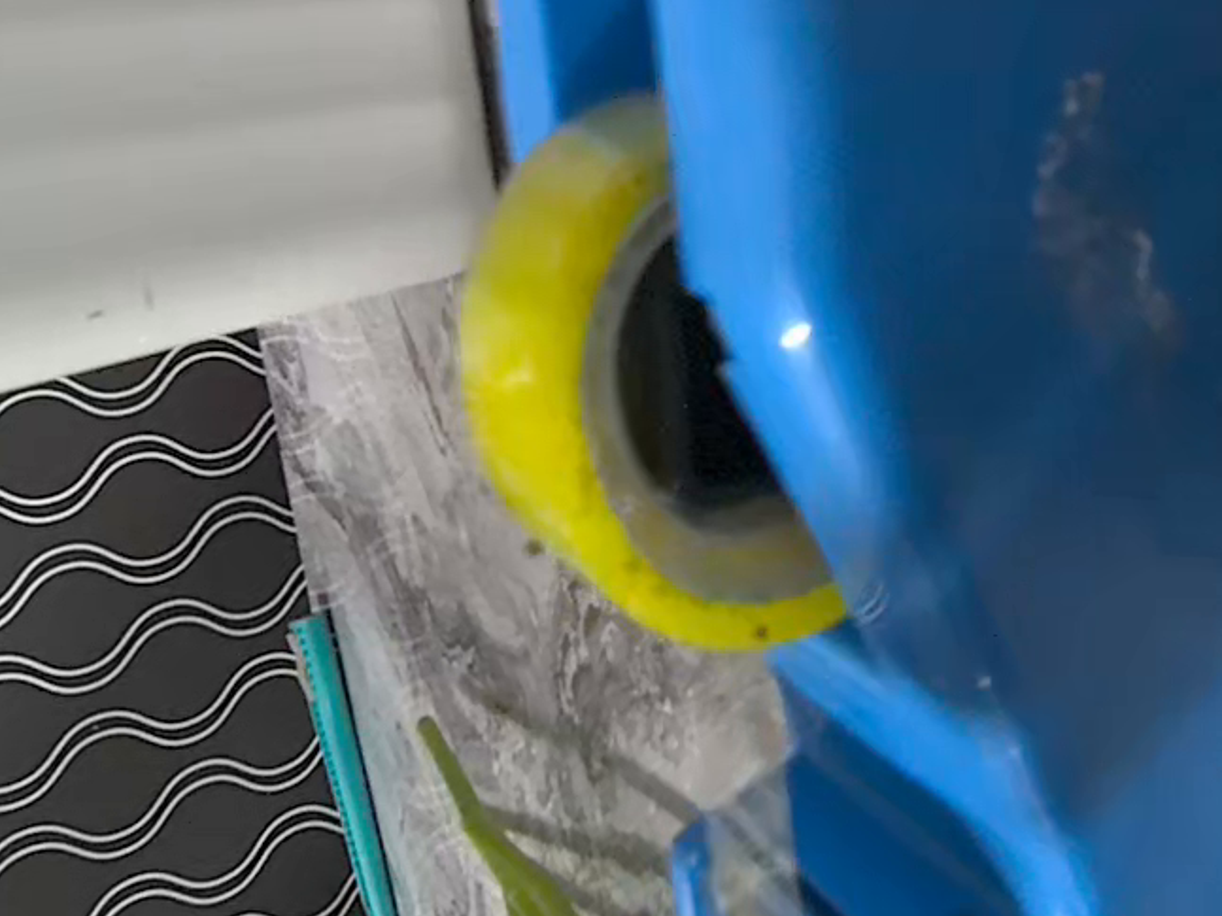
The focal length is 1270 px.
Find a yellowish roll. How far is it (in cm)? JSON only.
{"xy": [709, 569], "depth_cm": 10.1}
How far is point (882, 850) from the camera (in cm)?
12.4
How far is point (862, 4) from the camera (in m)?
0.082
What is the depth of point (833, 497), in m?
0.095
